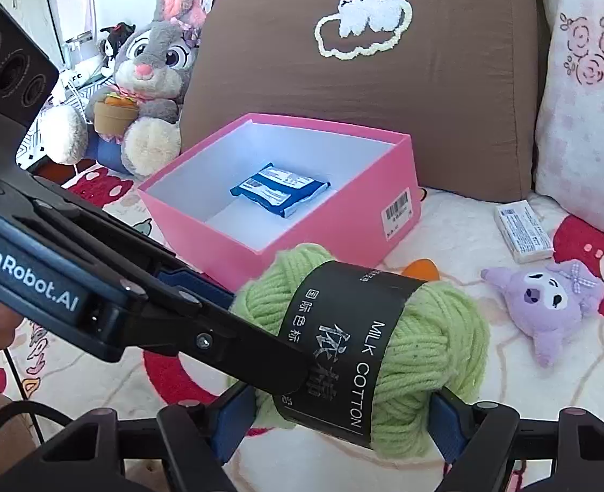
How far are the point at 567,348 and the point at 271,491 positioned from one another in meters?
0.261

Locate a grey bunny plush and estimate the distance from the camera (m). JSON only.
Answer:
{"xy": [151, 79], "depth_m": 0.697}

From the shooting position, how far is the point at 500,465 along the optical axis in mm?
58

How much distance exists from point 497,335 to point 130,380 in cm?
34.9

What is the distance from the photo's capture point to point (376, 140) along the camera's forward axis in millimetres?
410

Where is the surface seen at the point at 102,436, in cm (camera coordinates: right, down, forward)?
(-4.3, 3.8, 7.0)

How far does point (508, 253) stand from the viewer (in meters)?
0.368

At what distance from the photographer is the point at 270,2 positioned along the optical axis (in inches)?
21.59

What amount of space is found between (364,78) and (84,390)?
470mm

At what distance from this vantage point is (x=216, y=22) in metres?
0.663

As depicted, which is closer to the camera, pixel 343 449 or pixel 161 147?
pixel 343 449

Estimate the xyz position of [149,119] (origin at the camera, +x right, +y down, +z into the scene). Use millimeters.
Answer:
(-286, -241, 687)

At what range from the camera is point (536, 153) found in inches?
15.53

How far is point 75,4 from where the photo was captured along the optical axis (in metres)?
1.543

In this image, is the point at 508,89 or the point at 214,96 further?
the point at 214,96

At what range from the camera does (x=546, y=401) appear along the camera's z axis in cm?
24.1

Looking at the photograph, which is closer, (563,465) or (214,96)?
(563,465)

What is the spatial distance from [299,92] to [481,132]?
24.9 cm
